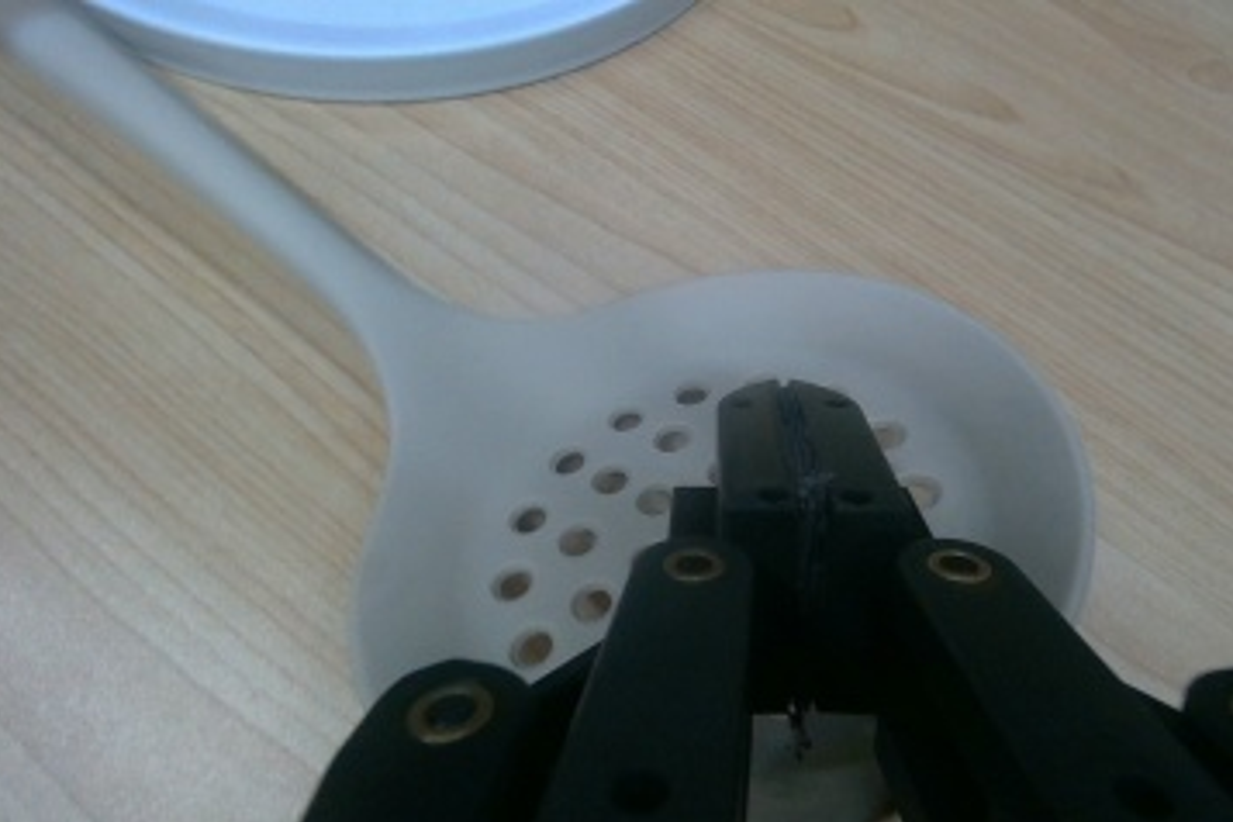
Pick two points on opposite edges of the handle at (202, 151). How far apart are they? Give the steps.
Physical size ~ 1.5 cm
Edge pixels: (181, 178), (223, 128)
Apparent size = sqrt((223 - 181)**2 + (178 - 128)**2) = 65 px
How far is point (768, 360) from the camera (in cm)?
15.1
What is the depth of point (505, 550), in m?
0.115
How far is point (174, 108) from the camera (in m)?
0.166
